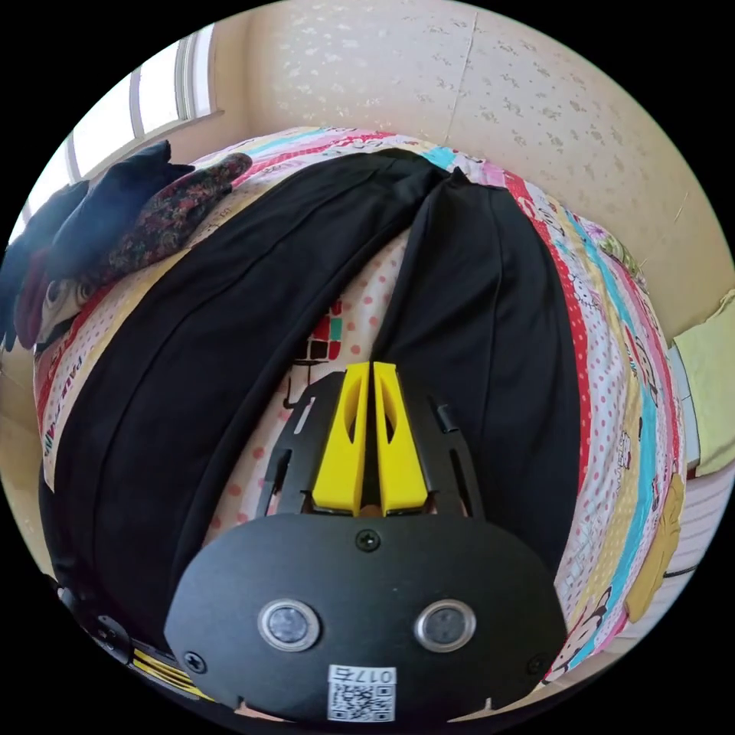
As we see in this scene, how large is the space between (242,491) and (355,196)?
389 mm

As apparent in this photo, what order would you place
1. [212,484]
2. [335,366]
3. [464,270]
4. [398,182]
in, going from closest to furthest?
[212,484] → [335,366] → [464,270] → [398,182]

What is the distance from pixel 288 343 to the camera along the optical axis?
16.3 cm

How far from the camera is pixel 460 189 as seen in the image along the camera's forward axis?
0.35 m

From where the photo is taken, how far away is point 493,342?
7.18 inches

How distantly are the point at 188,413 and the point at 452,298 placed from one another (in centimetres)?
25.8

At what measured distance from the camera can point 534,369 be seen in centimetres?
16.9

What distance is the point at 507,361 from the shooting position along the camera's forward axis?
6.81 inches

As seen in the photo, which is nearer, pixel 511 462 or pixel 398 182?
pixel 511 462

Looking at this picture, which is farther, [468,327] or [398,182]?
[398,182]

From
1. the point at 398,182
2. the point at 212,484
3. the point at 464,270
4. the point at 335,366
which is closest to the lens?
the point at 212,484

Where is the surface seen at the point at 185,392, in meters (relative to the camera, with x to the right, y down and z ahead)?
(-0.142, 0.014, 0.131)

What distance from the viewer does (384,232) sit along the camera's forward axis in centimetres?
23.2

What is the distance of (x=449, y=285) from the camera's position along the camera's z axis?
0.685 ft

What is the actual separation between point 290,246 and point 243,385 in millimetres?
167

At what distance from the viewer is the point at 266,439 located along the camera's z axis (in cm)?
14.1

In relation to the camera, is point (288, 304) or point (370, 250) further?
point (370, 250)

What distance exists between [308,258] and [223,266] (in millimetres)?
97

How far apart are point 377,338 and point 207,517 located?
195mm

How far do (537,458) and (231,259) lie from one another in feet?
1.18

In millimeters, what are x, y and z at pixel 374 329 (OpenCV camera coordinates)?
(5, -40, 191)

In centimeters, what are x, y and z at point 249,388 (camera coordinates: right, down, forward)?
(-8.7, 1.1, 14.4)

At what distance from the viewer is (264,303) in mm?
176
